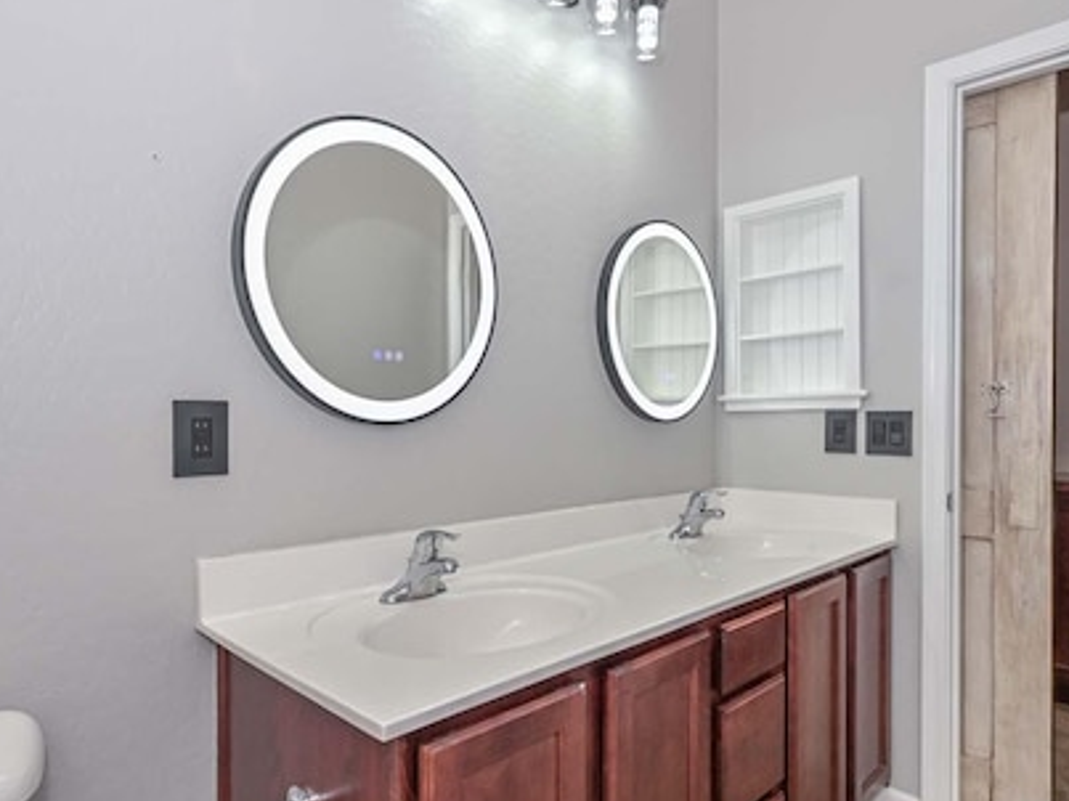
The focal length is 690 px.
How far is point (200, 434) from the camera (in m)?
1.108
